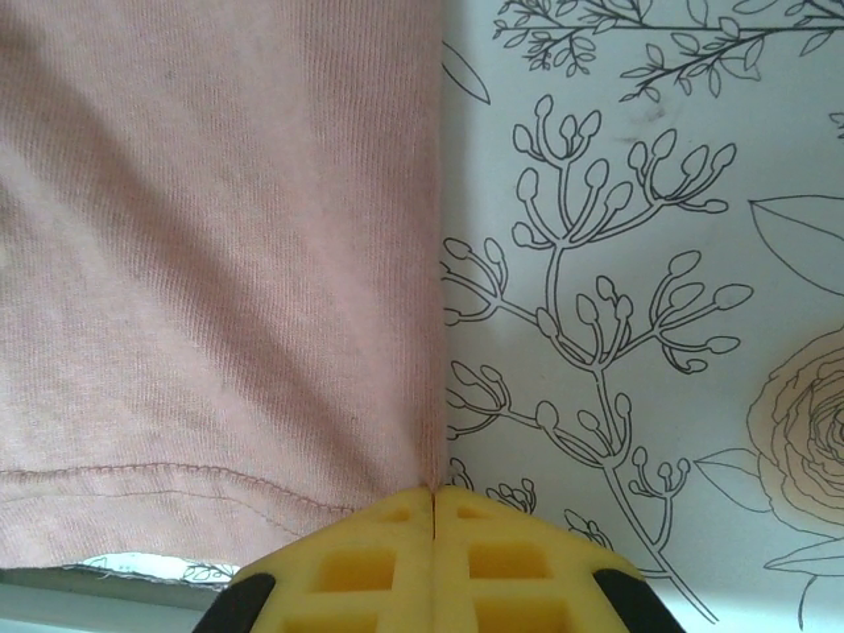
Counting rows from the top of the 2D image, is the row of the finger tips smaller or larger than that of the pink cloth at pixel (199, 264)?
larger
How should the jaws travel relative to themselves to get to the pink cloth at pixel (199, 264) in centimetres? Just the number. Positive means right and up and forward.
-4.4, 4.0, 2.3
